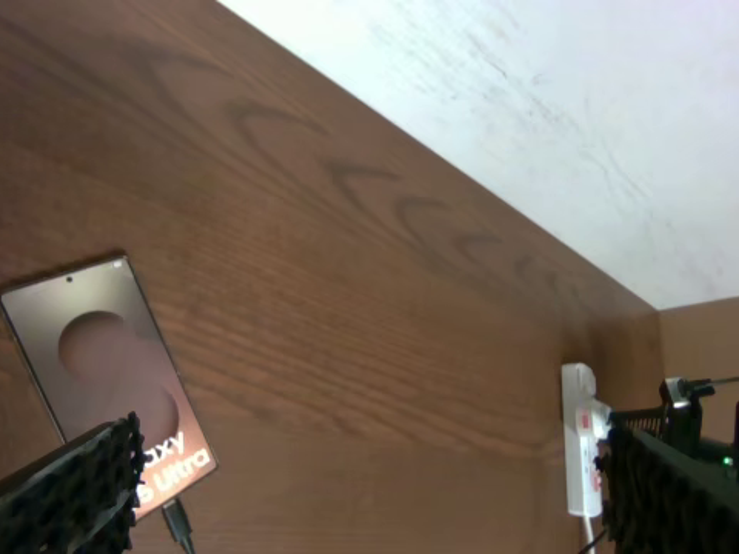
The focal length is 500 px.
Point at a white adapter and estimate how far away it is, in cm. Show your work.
Location: (585, 413)
Edge pixels: (586, 365), (586, 516)
Size in pixels = 516 - 365 = 151 px
Physical size ≈ 20.6 cm
Distance from the camera = focal length · physical size / size in pixels = 500 · 20.6 / 151 = 68.2 cm
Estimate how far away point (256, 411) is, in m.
0.39
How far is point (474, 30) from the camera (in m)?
0.47
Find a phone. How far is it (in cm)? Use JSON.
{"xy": [79, 316], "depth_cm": 31.5}
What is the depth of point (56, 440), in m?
0.30
